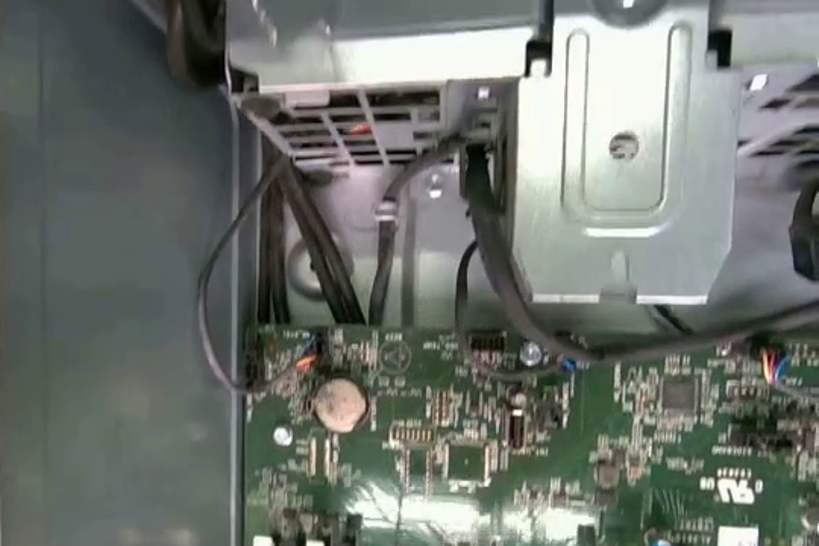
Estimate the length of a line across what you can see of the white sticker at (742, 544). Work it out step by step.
True span: about 1.3 cm
Endpoints: (718, 544), (757, 544)
Apparent span = 757 - 718 = 39 px
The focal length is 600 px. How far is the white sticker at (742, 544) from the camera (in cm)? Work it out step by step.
Distance from the camera = focal length * true span / apparent span = 600 * 1.3 / 39 = 20.0 cm
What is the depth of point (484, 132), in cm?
17.0
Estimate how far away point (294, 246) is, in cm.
25.2
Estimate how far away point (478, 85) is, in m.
0.150
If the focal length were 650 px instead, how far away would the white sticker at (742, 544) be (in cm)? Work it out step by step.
Distance from the camera = focal length * true span / apparent span = 650 * 1.3 / 39 = 21.7 cm
